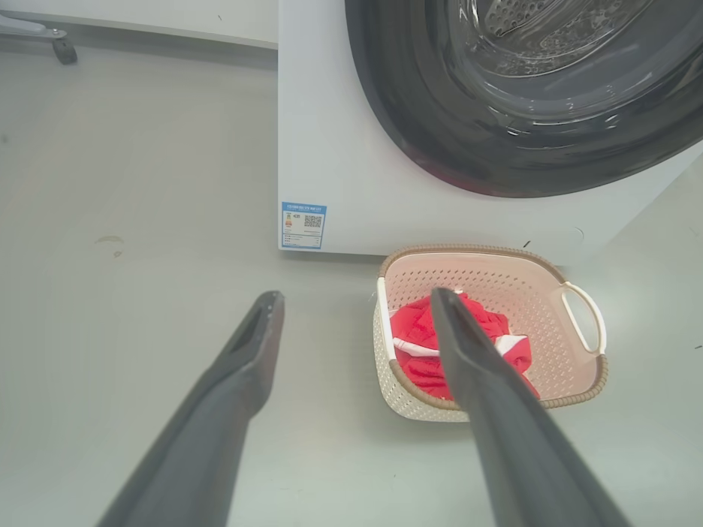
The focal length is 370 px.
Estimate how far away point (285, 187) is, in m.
0.514
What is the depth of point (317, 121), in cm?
43.2
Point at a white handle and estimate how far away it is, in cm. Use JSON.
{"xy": [572, 287], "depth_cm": 52.4}
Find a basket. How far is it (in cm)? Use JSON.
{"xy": [505, 278], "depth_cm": 58.9}
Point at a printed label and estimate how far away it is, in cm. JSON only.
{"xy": [302, 216], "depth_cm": 56.4}
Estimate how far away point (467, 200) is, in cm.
55.6
